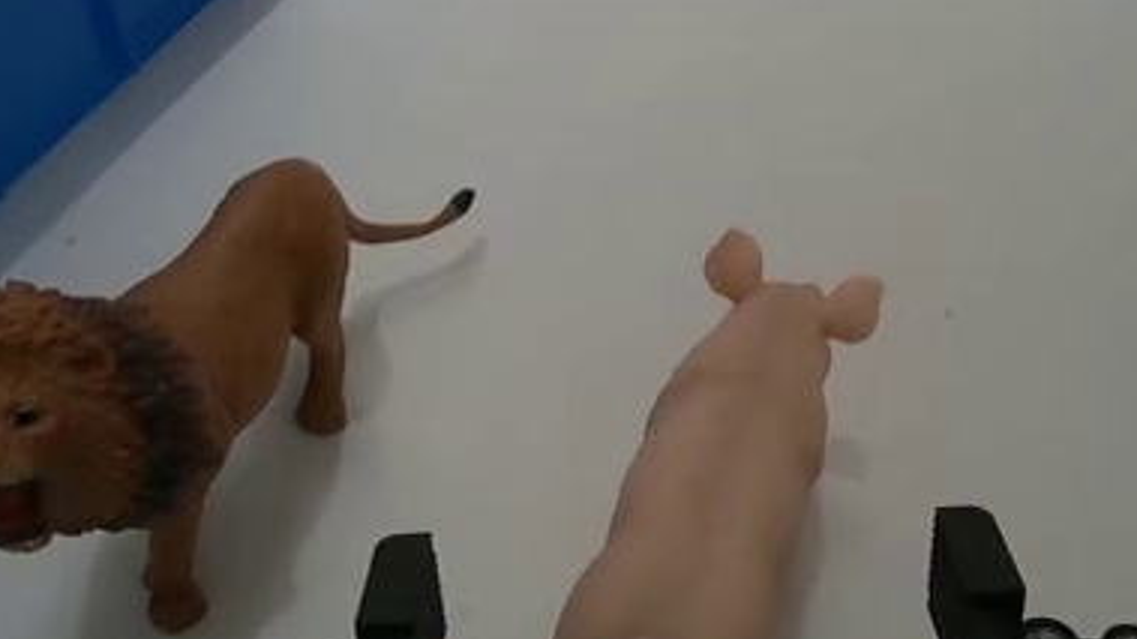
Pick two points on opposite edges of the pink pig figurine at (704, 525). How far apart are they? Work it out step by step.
Physical size ≈ 2.8 cm
Endpoints: (620, 495), (792, 557)
Size in the image = √((792 − 620)² + (557 − 495)²) = 183 px
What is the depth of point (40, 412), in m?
0.145
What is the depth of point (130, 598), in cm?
19.9
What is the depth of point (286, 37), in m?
0.302
